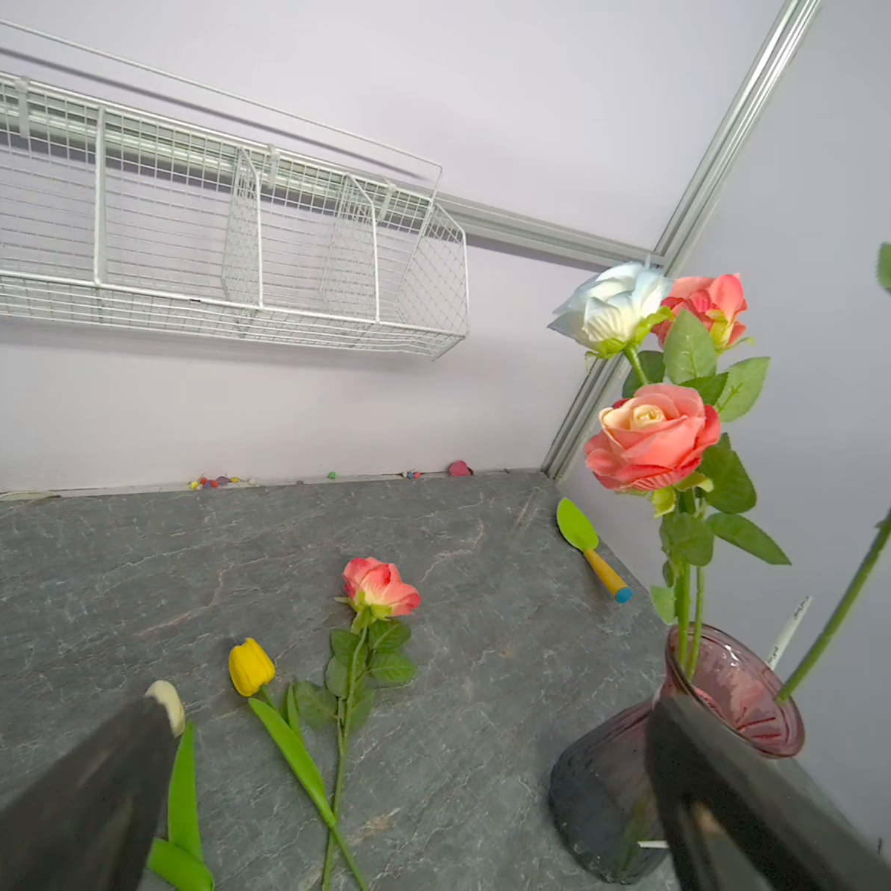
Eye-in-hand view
In the camera image, the maroon vase at (599, 787) is present on which side of the yellow tulip at (253, 670): right or left? right
If a person described the yellow tulip at (253, 670) as being to the left of the maroon vase at (599, 787) here, did they get it right? yes
